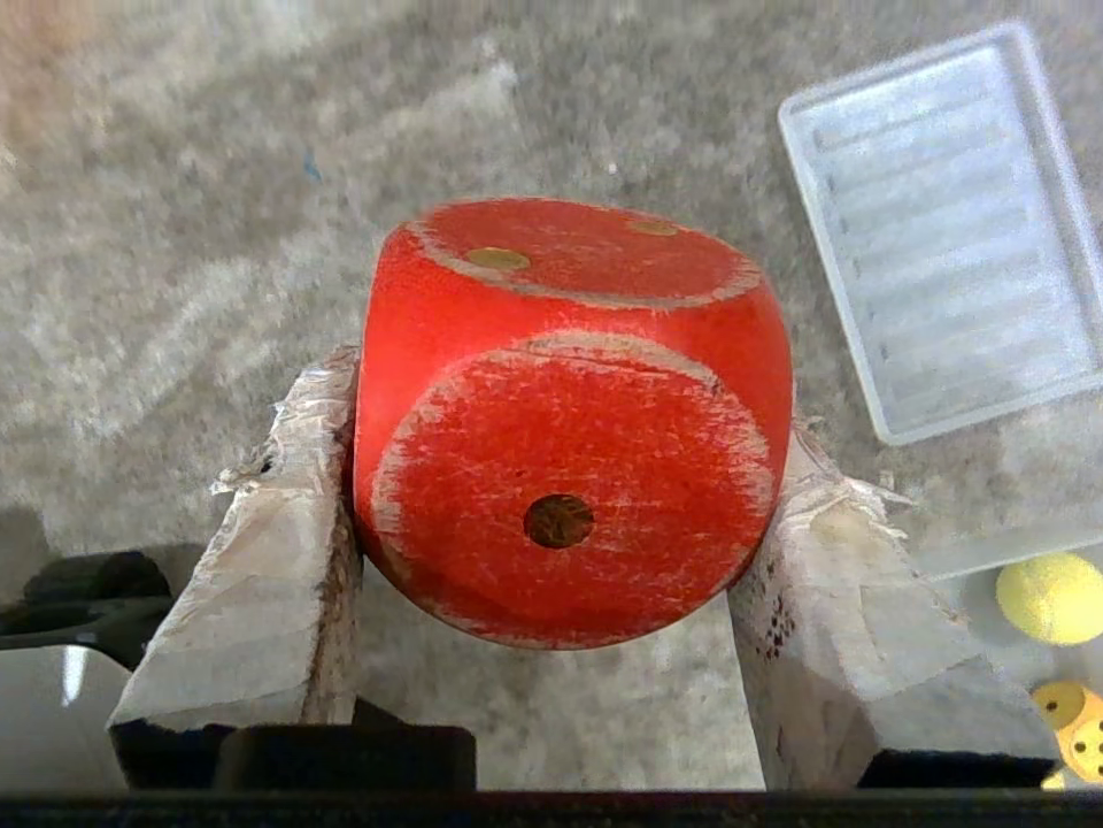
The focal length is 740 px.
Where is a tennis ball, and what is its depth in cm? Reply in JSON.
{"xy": [1056, 597], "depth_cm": 49.1}
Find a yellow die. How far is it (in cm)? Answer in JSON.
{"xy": [1092, 734], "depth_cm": 49.7}
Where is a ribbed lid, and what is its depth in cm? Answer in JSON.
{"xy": [955, 230], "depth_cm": 53.9}
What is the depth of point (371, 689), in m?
0.595
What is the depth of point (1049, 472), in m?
0.541
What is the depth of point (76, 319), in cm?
60.4
